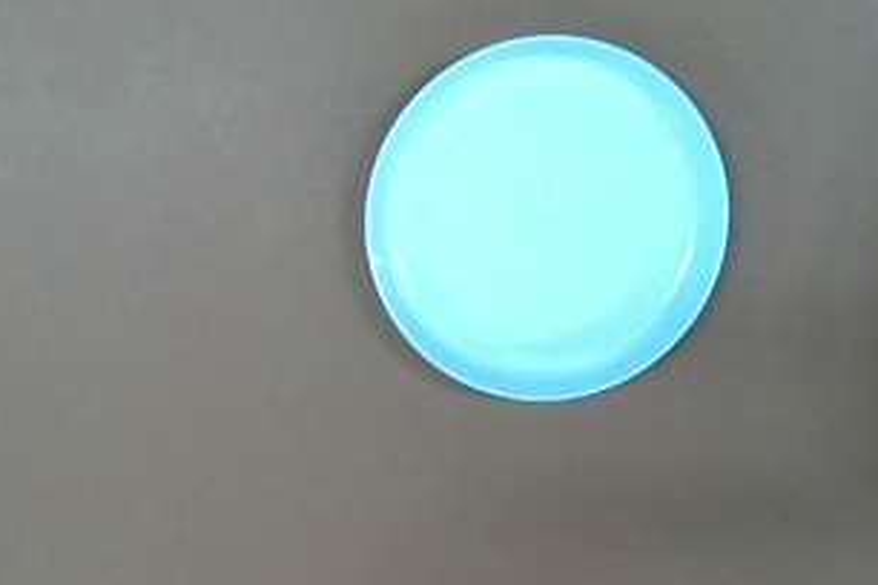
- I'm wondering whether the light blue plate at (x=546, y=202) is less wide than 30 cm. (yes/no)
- yes
